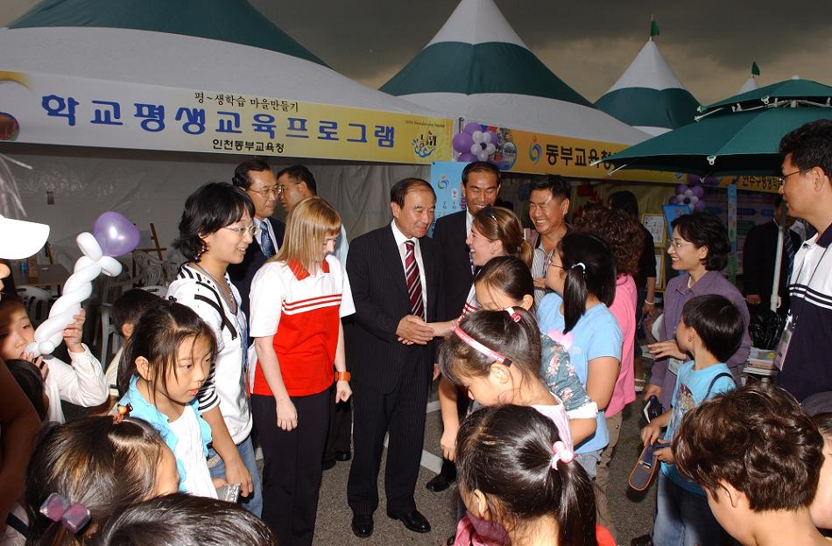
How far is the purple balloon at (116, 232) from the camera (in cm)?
224.0
